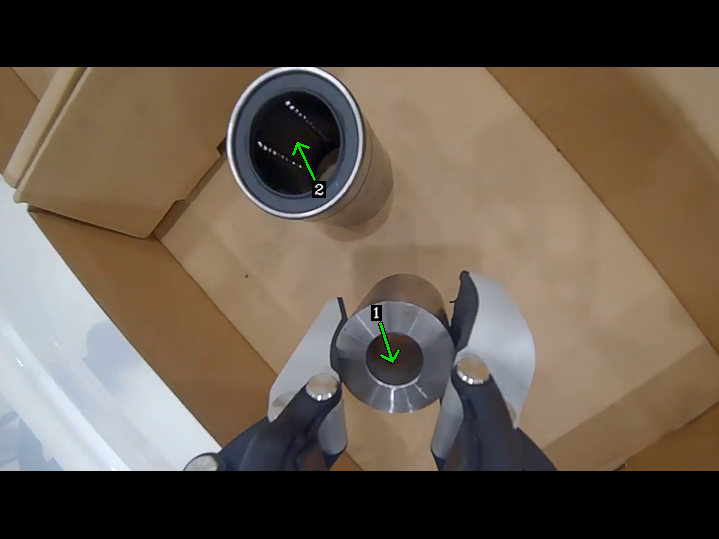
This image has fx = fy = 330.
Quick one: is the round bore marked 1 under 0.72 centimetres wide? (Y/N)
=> N
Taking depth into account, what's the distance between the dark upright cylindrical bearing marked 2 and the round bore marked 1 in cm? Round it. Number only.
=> 10
